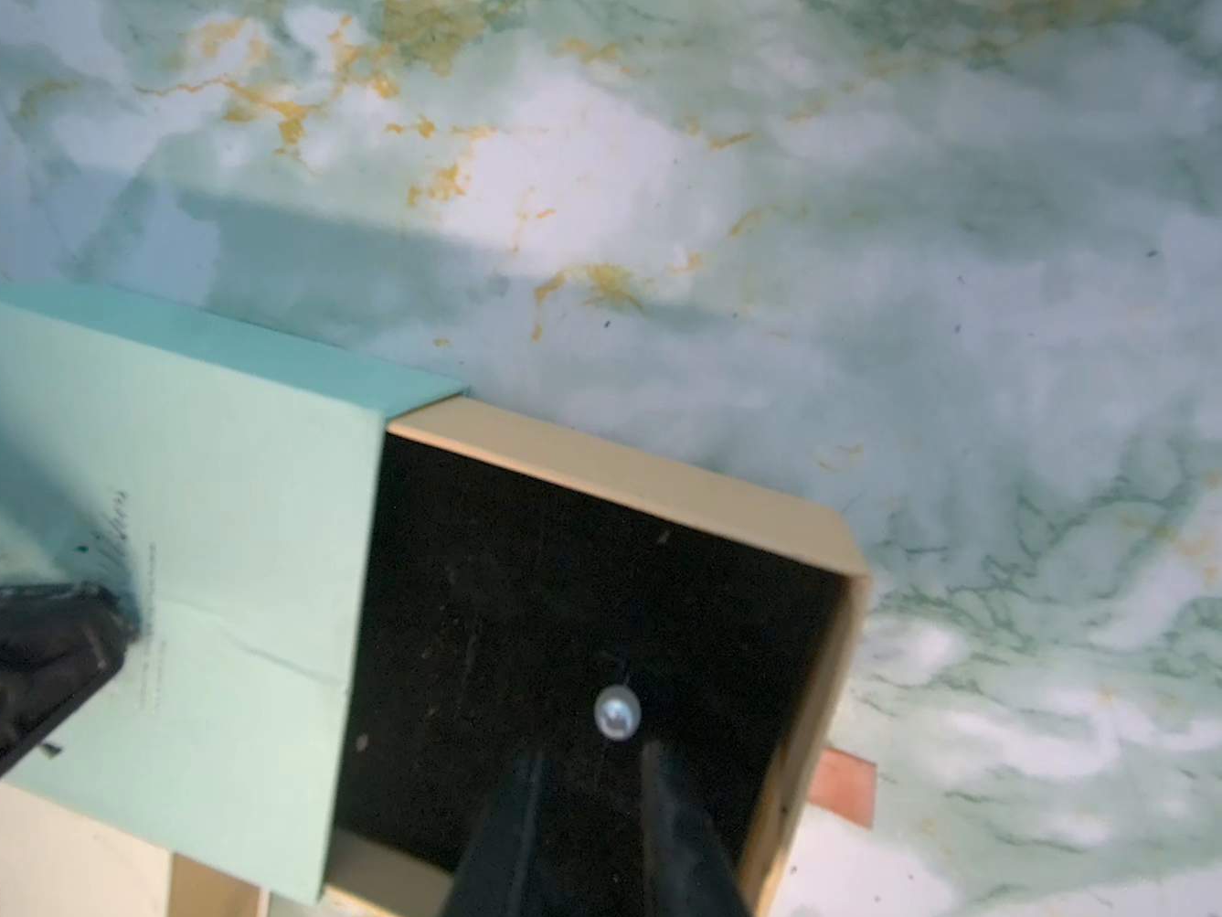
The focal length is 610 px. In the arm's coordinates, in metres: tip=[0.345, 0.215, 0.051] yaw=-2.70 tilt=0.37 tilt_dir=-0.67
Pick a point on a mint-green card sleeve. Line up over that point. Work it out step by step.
Mint-green card sleeve: pixel (154, 447)
Going straight down, the gripper lands at: (593, 726)
Offset right in the picture ~ -0.077 m
Offset up in the picture ~ 0.046 m
Picture right, in the arm's axes = (cos(yaw), sin(yaw)) = (cos(-2.70), sin(-2.70)) = (-0.904, -0.427)
Picture up, in the arm's axes = (-sin(yaw), cos(yaw)) = (0.427, -0.904)
Move = offset right * picture right + offset up * picture up = -0.077 * (-0.904, -0.427) + 0.046 * (0.427, -0.904) = (0.089, -0.009) m
Target = tip + move = (0.345, 0.215) + (0.089, -0.009) = (0.434, 0.206) m
Length of the move = sqrt(0.089**2 + (-0.009)**2) = 0.089 m
Lined up to begin with (within 0.02 m)? 0.089 >= 0.02, so no
